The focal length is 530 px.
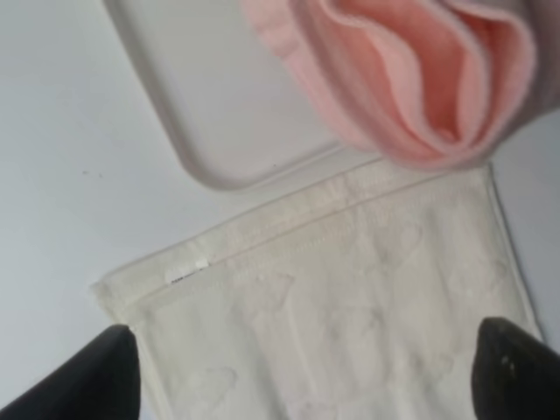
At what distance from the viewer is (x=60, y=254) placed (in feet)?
1.095

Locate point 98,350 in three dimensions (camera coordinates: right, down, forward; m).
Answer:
(-0.033, 0.026, 0.096)

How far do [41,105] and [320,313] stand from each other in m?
0.217

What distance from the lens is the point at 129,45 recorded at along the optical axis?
0.327 metres

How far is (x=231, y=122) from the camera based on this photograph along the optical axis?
0.336 metres

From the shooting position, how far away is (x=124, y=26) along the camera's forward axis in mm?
326

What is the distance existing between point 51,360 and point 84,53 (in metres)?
0.192

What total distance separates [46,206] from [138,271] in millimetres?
69

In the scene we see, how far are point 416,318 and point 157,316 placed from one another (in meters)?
0.168

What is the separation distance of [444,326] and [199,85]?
223mm

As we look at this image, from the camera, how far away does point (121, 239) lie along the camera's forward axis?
0.336 m

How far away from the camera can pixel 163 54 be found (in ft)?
1.082

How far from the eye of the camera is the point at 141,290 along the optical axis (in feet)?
1.110

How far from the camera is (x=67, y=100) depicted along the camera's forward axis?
328 mm

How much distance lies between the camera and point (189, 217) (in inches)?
13.31

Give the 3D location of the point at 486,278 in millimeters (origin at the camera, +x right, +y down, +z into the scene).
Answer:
(136, 47, 355)

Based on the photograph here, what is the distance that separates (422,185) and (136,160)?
183 mm

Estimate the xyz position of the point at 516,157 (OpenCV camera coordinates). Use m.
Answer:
(0.154, -0.033, 0.351)
